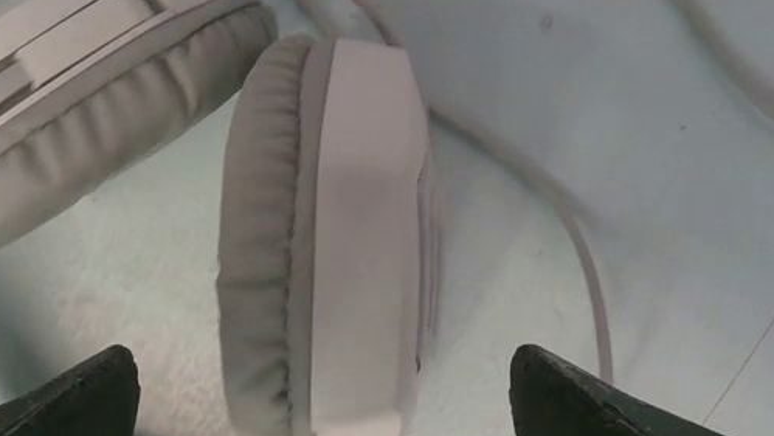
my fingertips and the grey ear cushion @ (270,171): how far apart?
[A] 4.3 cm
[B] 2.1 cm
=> A
